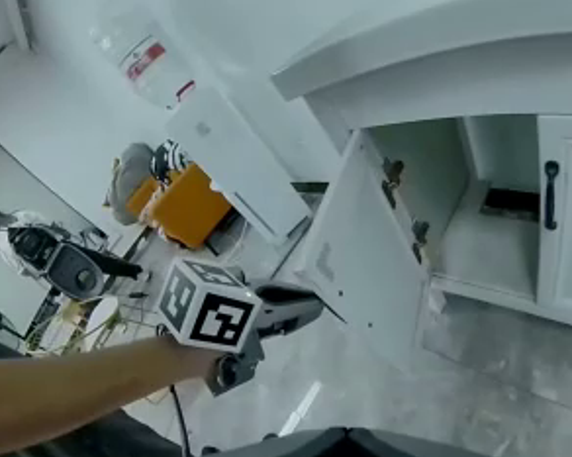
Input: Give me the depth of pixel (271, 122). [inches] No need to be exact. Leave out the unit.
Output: 61
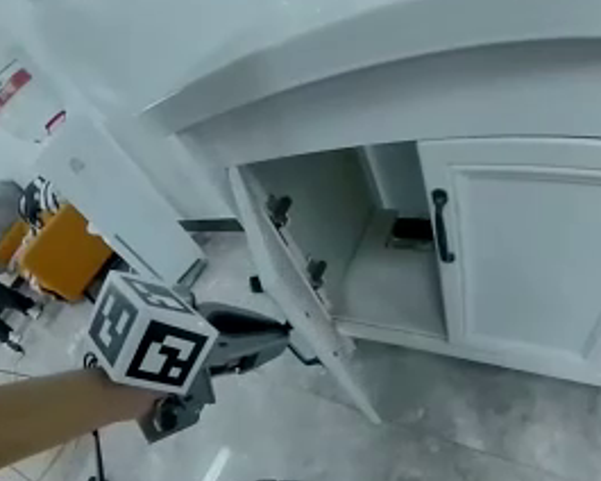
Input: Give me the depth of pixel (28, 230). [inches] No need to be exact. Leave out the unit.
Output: 101
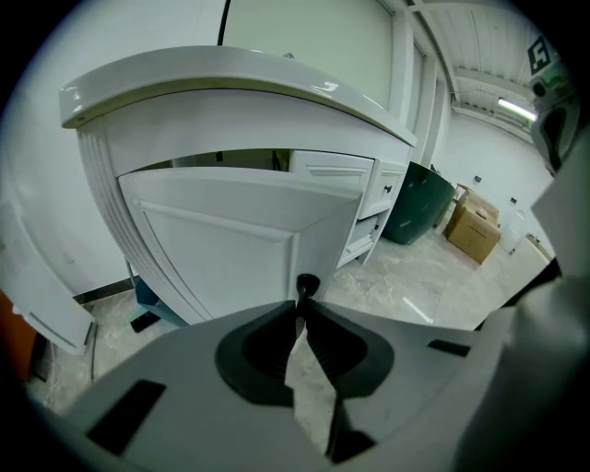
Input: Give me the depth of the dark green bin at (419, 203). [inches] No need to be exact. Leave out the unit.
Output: 31
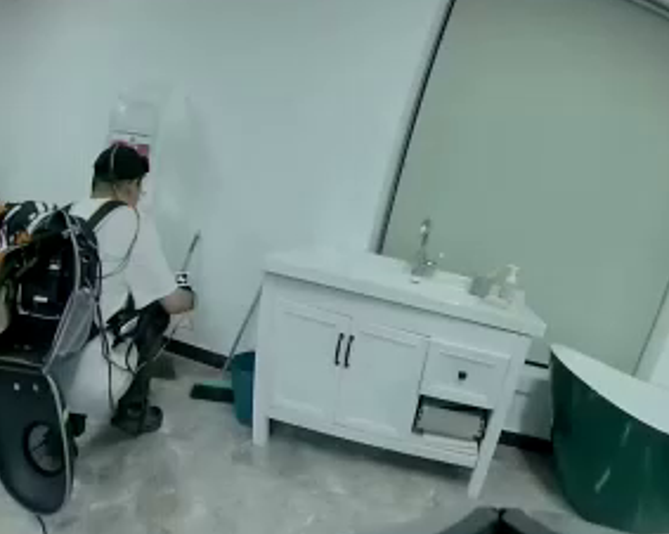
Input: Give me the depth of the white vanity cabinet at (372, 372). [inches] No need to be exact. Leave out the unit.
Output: 50
